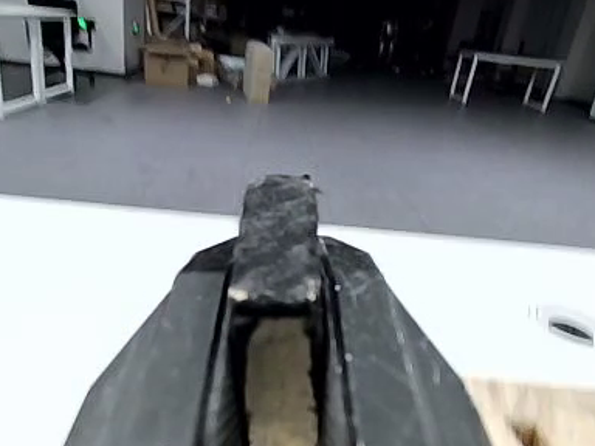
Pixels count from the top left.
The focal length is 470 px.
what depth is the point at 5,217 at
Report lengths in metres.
It's roughly 0.413 metres from the lens.
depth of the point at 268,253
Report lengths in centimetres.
Around 7.1 centimetres.
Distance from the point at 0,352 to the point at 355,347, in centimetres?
~28.0 centimetres
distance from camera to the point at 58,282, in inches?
Somewhere near 13.2 inches.
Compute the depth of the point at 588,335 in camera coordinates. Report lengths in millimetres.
The point at 588,335 sits about 357 millimetres away.
